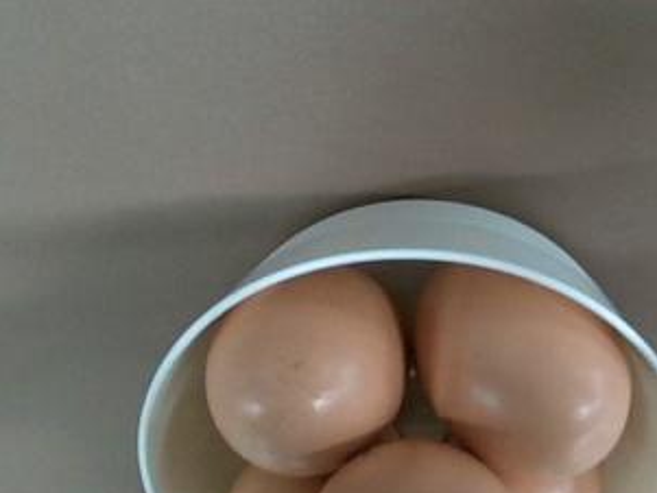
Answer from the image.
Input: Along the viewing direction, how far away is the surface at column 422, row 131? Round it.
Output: About 19 centimeters from the camera.
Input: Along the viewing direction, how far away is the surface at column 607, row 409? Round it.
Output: About 16 centimeters from the camera.
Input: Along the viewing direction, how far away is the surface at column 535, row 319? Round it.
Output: About 17 centimeters from the camera.
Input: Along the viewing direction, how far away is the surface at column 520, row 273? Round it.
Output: About 16 centimeters from the camera.
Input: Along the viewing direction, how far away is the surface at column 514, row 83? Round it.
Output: About 19 centimeters from the camera.
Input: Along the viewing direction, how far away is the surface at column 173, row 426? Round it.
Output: About 19 centimeters from the camera.
